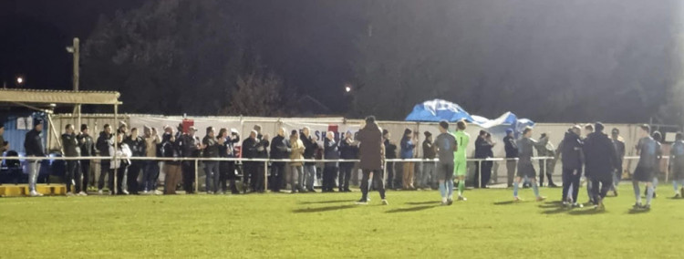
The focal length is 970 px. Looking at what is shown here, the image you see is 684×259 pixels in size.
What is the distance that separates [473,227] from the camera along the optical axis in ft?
53.5

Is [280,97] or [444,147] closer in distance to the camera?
[444,147]

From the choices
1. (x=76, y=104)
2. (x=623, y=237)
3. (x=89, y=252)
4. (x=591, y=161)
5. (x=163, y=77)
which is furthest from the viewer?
(x=163, y=77)

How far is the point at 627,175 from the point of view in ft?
123

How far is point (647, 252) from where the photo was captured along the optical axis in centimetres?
1338

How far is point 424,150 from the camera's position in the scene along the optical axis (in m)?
30.0

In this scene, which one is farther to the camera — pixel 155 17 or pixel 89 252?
pixel 155 17

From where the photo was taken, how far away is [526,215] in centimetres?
1903

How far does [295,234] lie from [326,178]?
12.9m

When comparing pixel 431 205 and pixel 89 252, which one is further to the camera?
pixel 431 205

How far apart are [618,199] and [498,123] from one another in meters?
9.84

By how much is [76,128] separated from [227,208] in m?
9.82

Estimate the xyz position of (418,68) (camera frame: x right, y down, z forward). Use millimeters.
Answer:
(4463, -3555, 56594)

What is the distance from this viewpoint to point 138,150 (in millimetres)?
24906

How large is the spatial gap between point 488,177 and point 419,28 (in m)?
26.5

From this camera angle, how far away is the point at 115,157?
2423 centimetres

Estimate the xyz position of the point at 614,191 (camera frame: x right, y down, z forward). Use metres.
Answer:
(7.42, 1.68, 26.33)

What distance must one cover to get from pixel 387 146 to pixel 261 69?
1553 inches

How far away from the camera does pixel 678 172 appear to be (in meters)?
26.0

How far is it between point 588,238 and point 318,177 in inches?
582

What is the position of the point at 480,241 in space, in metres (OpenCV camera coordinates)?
(2.04, 1.65, 14.28)

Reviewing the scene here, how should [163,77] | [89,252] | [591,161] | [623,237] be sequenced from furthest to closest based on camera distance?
[163,77]
[591,161]
[623,237]
[89,252]

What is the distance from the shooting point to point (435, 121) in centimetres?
3419
